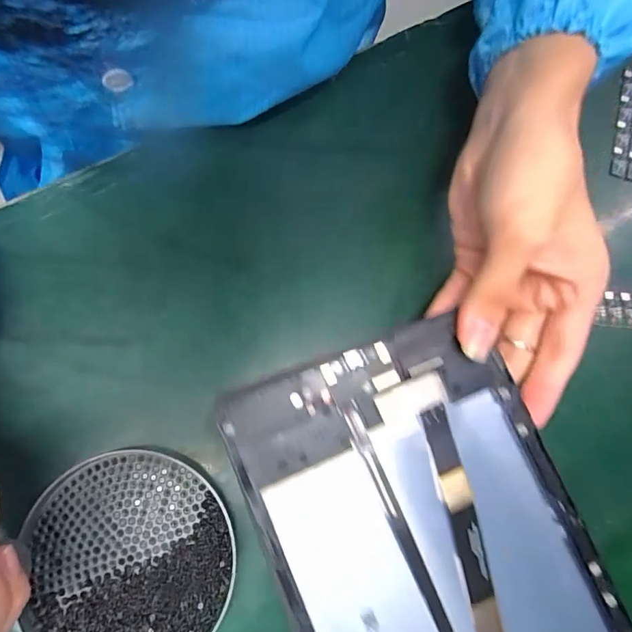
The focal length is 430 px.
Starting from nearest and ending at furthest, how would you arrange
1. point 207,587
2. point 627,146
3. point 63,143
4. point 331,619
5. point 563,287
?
point 331,619 < point 207,587 < point 563,287 < point 63,143 < point 627,146

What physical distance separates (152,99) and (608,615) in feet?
1.282

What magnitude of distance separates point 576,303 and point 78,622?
1.029ft

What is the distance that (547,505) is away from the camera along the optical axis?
0.231m

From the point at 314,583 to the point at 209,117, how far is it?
0.295 m

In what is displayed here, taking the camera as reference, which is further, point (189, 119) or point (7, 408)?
point (189, 119)

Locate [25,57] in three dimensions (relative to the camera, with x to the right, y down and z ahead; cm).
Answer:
(-17.1, -15.1, 23.9)

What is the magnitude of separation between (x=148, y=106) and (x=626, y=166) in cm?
36.3

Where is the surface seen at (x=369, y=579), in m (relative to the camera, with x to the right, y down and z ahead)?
(0.025, 0.128, 0.206)

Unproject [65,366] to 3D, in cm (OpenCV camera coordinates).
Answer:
(-16.3, 3.3, 25.9)

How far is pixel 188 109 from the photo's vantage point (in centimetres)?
29.1

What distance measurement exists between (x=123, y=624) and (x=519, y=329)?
0.274 m

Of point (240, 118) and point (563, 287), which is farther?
point (240, 118)

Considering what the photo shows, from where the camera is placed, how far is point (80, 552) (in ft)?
0.717

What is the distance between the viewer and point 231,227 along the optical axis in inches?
12.03

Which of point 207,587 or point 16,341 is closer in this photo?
point 207,587

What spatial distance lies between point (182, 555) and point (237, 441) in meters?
0.082

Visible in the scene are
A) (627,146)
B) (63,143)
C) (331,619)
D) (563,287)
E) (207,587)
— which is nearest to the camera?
(331,619)

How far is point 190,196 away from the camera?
30.2 cm

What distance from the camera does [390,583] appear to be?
0.206 meters

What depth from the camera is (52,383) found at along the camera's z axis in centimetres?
25.4

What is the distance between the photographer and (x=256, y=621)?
0.231 metres

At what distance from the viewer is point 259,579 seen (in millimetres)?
233
